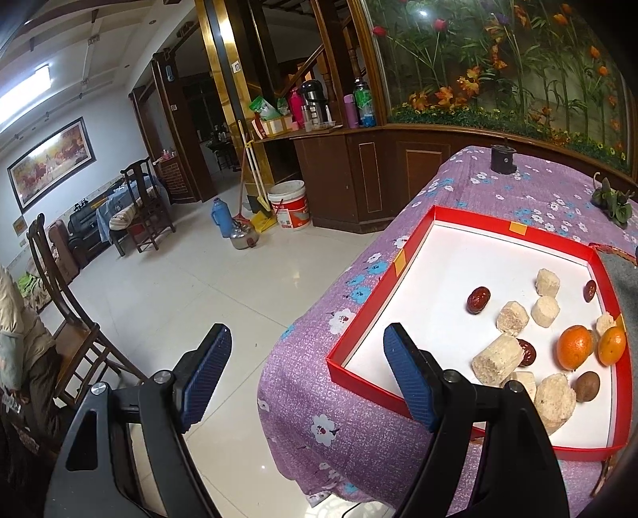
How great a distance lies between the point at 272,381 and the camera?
0.192 metres

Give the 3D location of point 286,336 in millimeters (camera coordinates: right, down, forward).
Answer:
(-19, 71, 223)

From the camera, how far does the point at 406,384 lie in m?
0.081

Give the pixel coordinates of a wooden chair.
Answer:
(68, 303)

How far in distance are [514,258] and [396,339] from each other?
0.234m

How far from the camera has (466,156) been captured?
504 millimetres

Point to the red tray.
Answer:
[514, 235]

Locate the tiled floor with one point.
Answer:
(191, 287)

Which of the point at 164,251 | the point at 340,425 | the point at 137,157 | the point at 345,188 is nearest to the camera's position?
the point at 340,425

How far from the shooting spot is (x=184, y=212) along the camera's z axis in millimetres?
3275

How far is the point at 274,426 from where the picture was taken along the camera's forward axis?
0.620 feet

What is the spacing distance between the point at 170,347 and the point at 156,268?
3.712 feet

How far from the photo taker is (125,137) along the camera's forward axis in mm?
3410

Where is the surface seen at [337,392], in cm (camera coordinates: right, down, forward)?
(2.1, 9.1, 15.4)

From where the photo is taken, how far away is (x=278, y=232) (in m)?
2.024

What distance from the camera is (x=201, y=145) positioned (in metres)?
4.155

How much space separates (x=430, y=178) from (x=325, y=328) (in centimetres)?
143.6

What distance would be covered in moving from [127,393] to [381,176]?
5.375 ft

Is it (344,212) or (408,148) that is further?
(344,212)

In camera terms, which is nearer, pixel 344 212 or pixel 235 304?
pixel 235 304
